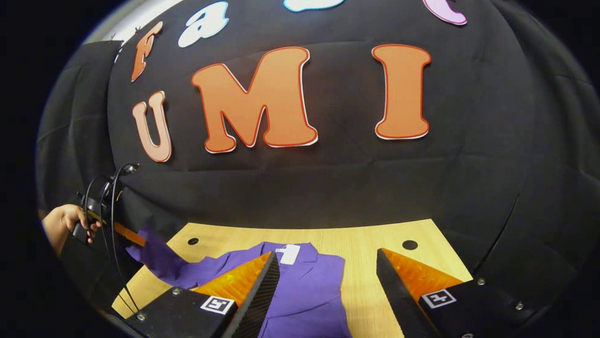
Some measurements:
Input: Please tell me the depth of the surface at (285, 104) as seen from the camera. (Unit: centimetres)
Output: 45.0
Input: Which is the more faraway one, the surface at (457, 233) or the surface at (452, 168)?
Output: surface at (457, 233)
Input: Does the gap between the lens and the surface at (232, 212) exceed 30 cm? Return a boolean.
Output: True
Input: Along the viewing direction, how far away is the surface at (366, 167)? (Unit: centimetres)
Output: 51.5
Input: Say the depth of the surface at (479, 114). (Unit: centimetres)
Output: 36.5
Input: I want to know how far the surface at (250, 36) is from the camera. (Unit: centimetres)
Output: 38.0
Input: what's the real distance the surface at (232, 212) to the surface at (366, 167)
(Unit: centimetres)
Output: 50.5
